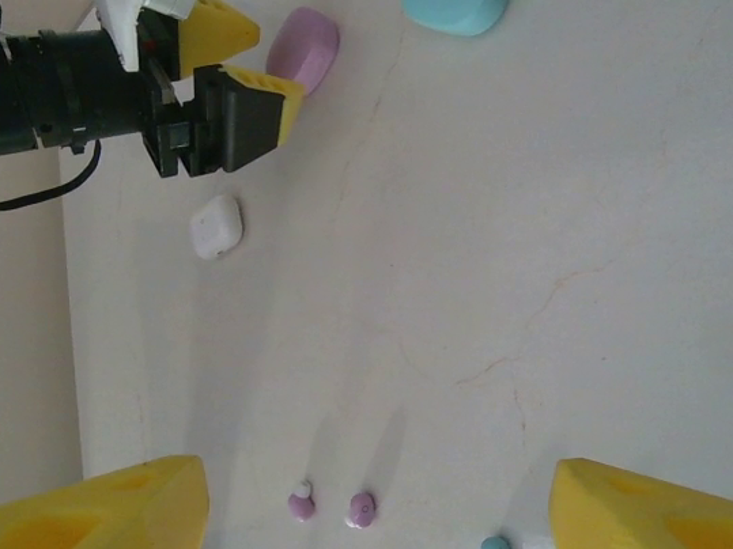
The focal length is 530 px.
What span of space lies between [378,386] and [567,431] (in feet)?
0.408

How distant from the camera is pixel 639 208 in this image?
9.29 inches

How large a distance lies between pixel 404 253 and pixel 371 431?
119 millimetres

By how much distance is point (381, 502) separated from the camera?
340mm

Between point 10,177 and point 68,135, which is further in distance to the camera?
point 10,177

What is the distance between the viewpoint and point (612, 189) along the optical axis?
0.800ft

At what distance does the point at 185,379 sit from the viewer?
0.514 metres

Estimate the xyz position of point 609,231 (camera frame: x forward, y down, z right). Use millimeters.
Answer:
(245, -20, 112)

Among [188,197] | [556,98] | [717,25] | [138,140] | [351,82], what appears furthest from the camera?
[138,140]

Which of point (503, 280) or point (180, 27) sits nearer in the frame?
point (503, 280)

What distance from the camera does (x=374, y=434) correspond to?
0.344m

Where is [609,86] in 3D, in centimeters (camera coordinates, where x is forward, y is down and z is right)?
(24.5, -8.7, 11.2)

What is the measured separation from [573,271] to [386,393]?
142 millimetres

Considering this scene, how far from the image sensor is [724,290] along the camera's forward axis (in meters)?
0.214

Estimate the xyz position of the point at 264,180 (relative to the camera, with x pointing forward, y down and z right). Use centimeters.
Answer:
(42.6, -7.5, -8.1)

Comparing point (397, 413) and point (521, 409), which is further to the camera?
point (397, 413)

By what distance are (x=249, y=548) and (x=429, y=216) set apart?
324 millimetres

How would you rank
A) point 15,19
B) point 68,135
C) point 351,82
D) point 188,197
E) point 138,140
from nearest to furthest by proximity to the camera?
point 68,135 → point 351,82 → point 188,197 → point 138,140 → point 15,19

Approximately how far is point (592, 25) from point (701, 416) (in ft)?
0.600

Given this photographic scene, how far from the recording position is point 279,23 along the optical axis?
0.414 meters

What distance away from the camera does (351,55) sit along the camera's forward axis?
1.180 ft

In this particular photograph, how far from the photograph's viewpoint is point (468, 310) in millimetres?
296

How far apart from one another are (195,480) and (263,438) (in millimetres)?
359
